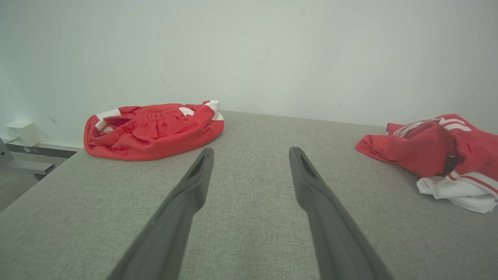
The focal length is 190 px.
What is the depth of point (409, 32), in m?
0.51
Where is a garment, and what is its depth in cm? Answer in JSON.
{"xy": [154, 131], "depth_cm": 28.7}
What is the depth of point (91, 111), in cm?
65.5
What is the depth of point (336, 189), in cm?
25.9
